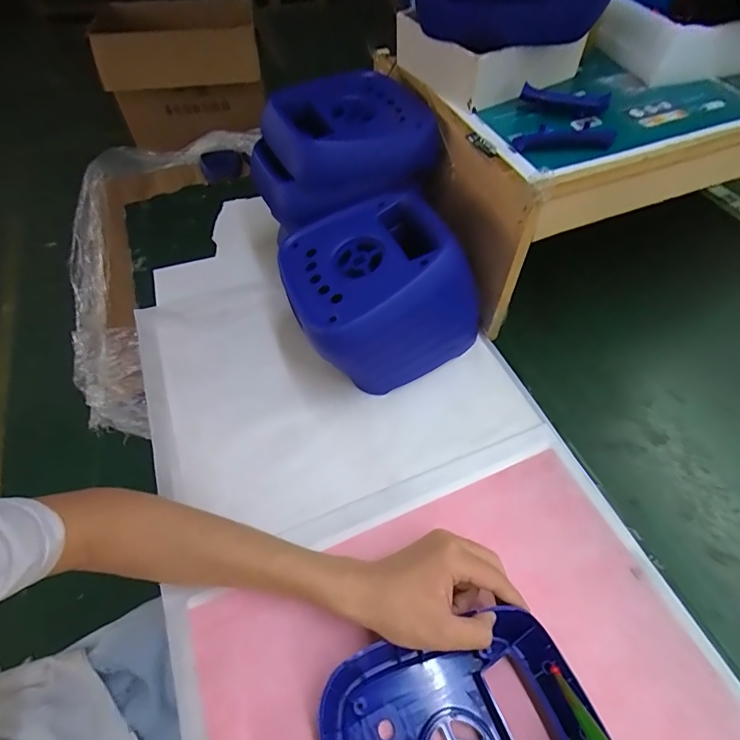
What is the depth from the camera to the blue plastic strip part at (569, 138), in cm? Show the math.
Edges: (511, 141), (615, 136)
Physical span across the line of sight ≈ 9.4 cm
Span in pixels = √((615 − 511)² + (141 − 136)²) = 104 px
Focal length ≈ 430 px
Distance from the camera = focal length × physical span / span in pixels = 430 × 9.4 / 104 = 38.9 cm
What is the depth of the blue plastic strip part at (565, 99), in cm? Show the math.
Edges: (520, 95), (608, 106)
Physical span across the line of sight ≈ 8.8 cm
Span in pixels = √((608 − 520)² + (106 − 95)²) = 89 px
Distance from the camera = focal length × physical span / span in pixels = 430 × 8.8 / 89 = 42.5 cm
